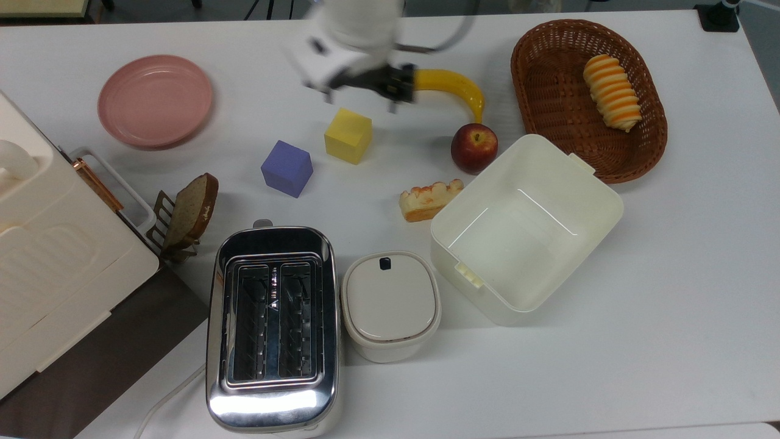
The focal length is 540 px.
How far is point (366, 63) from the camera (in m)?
0.603
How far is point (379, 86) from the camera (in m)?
0.714
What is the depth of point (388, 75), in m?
0.693
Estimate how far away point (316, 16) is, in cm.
59.1
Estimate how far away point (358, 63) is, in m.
0.598
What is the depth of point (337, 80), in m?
0.715
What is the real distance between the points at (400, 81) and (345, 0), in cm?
21.2
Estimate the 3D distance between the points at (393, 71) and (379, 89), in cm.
3.1
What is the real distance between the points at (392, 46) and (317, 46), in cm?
8.2
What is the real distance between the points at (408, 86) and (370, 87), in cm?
5.0
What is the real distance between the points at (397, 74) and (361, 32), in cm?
14.9
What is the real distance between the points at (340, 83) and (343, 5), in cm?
20.1
